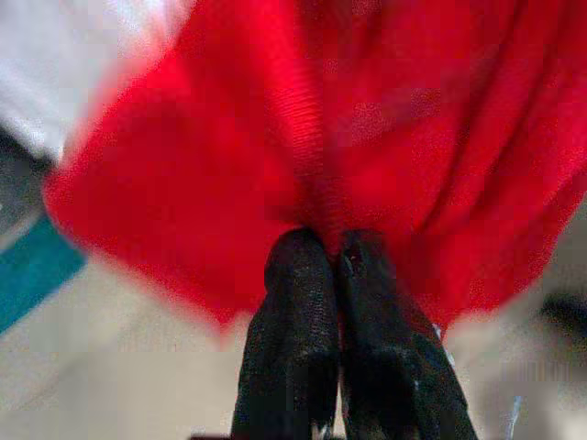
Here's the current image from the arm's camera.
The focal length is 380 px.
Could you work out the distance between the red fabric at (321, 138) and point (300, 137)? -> Approx. 0.4 cm.
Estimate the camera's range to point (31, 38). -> Approx. 33.4 cm.
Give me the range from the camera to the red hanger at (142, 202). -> No red hanger in view, so I can't say.
